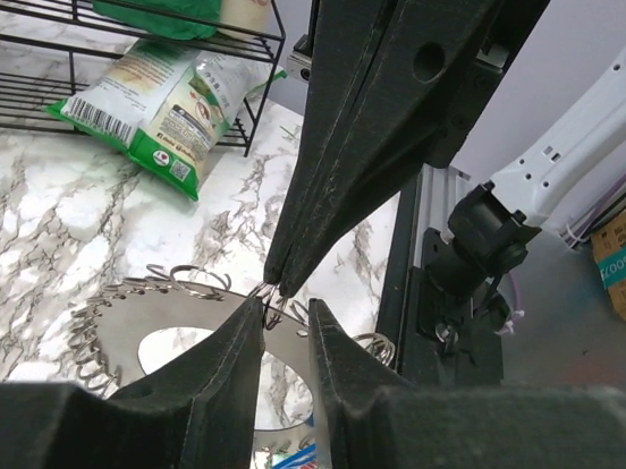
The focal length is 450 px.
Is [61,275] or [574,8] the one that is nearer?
[61,275]

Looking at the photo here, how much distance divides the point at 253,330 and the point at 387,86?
76mm

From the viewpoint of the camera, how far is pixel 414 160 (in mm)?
168

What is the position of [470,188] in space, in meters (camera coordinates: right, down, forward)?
(0.280, -0.081, 0.800)

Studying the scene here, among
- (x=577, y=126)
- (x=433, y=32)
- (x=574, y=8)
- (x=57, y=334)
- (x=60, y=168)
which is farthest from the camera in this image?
(x=574, y=8)

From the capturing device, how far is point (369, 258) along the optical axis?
1.858ft

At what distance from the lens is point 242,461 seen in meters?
0.10

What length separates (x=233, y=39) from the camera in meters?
0.52

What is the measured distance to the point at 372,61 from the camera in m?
0.12

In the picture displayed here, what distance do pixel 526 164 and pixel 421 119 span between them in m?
0.36

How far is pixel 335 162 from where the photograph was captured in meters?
0.13

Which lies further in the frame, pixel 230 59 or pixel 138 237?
pixel 230 59

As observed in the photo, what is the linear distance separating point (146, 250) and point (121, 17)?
9.17 inches

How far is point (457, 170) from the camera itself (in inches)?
32.06

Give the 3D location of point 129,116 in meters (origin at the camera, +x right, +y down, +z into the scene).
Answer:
(-0.195, -0.126, 0.472)

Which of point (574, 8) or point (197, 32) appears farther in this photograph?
point (574, 8)

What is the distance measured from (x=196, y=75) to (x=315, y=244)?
0.43 meters

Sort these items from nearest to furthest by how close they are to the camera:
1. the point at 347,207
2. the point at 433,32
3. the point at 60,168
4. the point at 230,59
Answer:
the point at 433,32
the point at 347,207
the point at 60,168
the point at 230,59

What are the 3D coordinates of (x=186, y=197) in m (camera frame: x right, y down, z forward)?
(-0.148, -0.043, 0.518)

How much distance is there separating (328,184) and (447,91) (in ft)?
0.16

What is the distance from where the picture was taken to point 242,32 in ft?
1.60

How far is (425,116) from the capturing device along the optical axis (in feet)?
0.48

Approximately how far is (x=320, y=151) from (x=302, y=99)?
689mm
